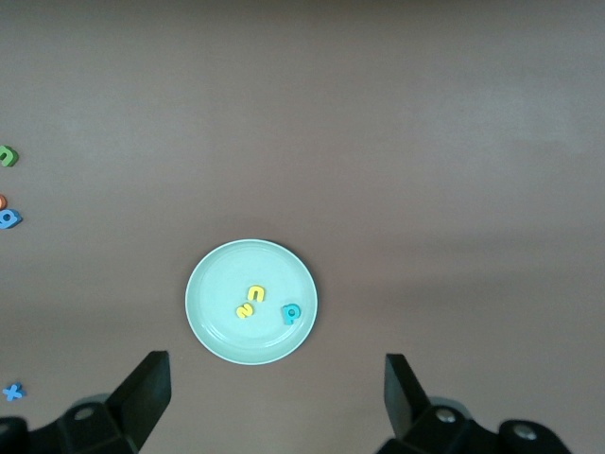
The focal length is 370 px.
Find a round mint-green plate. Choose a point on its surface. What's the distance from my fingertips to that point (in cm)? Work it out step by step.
Where the fingertips would meet: at (280, 361), depth ≈ 16.4 cm
Round mint-green plate: at (247, 330), depth ≈ 57.5 cm
Ahead = object depth - fingertip depth = 57.5 - 16.4 = 41.1 cm
Right of the fingertips ≈ -8.0 cm
Down from the fingertips ≈ 10.1 cm
Total distance = √(ahead² + right² + down²) = √(41.1² + (-8.0)² + 10.1²) = 43.1 cm
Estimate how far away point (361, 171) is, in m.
0.551
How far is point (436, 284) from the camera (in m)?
0.579
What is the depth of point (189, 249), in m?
0.560
